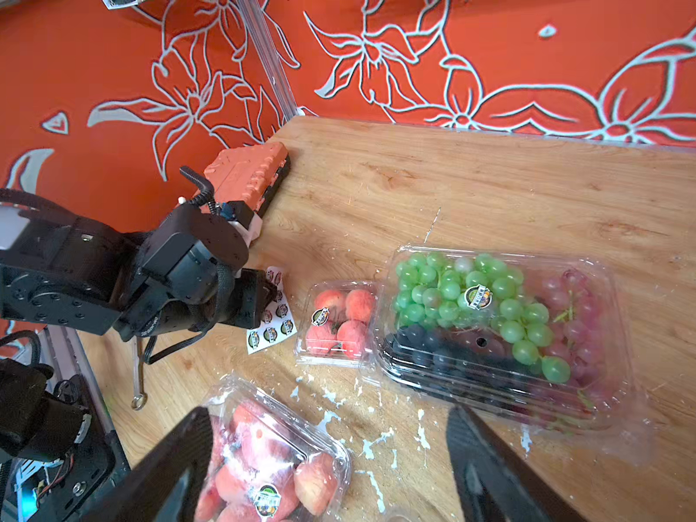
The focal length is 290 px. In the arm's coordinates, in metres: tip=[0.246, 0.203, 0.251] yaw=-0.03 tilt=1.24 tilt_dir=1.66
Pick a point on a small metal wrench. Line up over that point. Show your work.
Small metal wrench: at (141, 396)
Where the gripper would land: (419, 505)
Gap right in the picture ≈ -0.365 m
Gap up in the picture ≈ 0.120 m
Picture right, in the arm's axes = (cos(yaw), sin(yaw)) = (cos(-0.03), sin(-0.03)) = (1.000, -0.030)
Picture up, in the arm's axes = (-sin(yaw), cos(yaw)) = (0.030, 1.000)
Move = gap right * picture right + gap up * picture up = -0.365 * (1.000, -0.030) + 0.120 * (0.030, 1.000) = (-0.361, 0.131) m
Target = tip + move = (0.246, 0.203) + (-0.361, 0.131) = (-0.115, 0.334) m
Distance to move = sqrt((-0.361)^2 + 0.131^2) = 0.384 m
Lined up already (within 0.02 m)? 0.384 >= 0.02, so no
